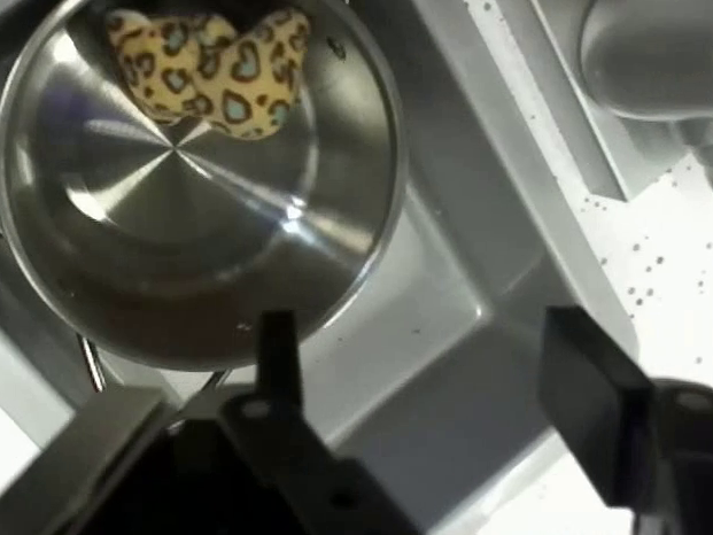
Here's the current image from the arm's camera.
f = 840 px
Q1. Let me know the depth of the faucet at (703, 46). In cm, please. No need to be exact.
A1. about 22 cm

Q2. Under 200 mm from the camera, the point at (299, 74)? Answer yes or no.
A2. no

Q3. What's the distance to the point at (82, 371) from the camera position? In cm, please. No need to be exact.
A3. about 26 cm

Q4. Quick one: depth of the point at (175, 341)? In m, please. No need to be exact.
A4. about 0.26 m

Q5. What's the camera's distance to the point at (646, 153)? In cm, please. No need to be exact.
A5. about 28 cm

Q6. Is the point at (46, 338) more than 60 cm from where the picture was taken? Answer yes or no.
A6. no

